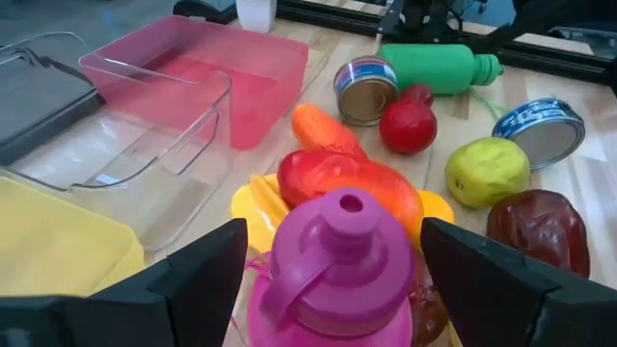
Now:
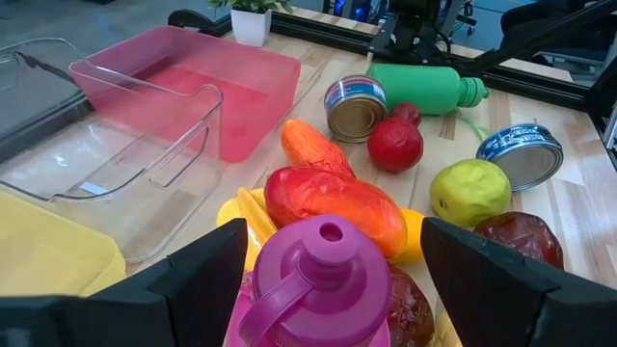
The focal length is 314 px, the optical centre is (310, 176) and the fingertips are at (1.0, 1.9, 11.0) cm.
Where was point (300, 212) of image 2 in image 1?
[314, 195]
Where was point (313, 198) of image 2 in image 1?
[327, 180]
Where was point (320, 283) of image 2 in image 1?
[341, 257]
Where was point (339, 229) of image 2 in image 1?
[359, 201]
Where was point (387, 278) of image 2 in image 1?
[408, 253]
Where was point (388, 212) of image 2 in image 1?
[404, 192]
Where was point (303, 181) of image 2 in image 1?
[316, 164]
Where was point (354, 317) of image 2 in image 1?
[376, 291]
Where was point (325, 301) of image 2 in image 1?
[346, 274]
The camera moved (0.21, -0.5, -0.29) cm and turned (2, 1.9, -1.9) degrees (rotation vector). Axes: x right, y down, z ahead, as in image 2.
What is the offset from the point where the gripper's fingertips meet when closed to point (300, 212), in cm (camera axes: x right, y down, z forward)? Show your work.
In image 1: (314, 195)
Lens distortion: small
Without the rotation = (314, 195) rotated by (-2, -1.9, 1.9) degrees = (303, 206)
Shift in y = 206 - 212 = -6 px, too small to triangulate
Depth ~ 23.1 cm
Right of the camera = (x - centre x) * depth / focal length = (300 - 310) * 23.1 / 314 = -0.7 cm
Down from the camera = (y - centre y) * depth / focal length = (212 - 176) * 23.1 / 314 = 2.6 cm
Offset = (right, down, depth) - fingertips = (-0.7, 2.6, 23.1) - (1.0, 1.9, 11.0) = (-1.7, 0.7, 12.1) cm
Between the fingers? no
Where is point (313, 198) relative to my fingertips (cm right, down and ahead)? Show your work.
In image 1: (327, 180)
Lens distortion: small
Without the rotation = (327, 180) rotated by (-2, -1.9, 1.9) degrees = (316, 191)
Shift in y = 191 - 198 = -7 px, too small to triangulate
Depth ~ 23.2 cm
Right of the camera = (x - centre x) * depth / focal length = (313 - 310) * 23.2 / 314 = 0.2 cm
Down from the camera = (y - centre y) * depth / focal length = (198 - 176) * 23.2 / 314 = 1.6 cm
Offset = (right, down, depth) - fingertips = (0.2, 1.6, 23.2) - (1.0, 1.9, 11.0) = (-0.8, -0.3, 12.2) cm
Between the fingers? no
